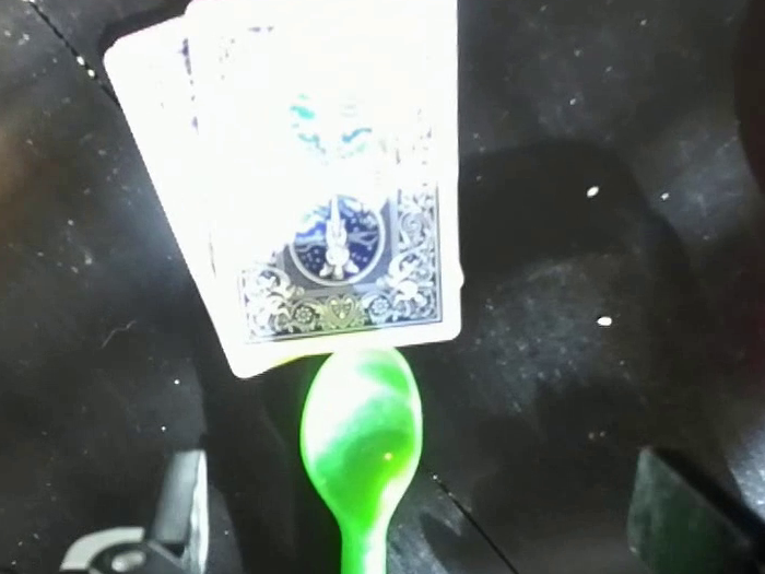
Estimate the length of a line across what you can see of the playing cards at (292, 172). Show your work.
Physical size ≈ 7.6 cm
Edge pixels: (158, 198), (457, 142)
Size in pixels = √((457 - 158)² + (198 - 142)²) = 304 px
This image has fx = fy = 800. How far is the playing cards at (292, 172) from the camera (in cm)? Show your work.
Depth = focal length × physical size / size in pixels = 800 × 7.6 / 304 = 20.0 cm
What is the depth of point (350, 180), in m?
0.200
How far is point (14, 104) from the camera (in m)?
0.193
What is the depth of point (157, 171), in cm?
19.7
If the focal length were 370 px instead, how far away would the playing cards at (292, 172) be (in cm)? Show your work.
Depth = focal length × physical size / size in pixels = 370 × 7.6 / 304 = 9.2 cm
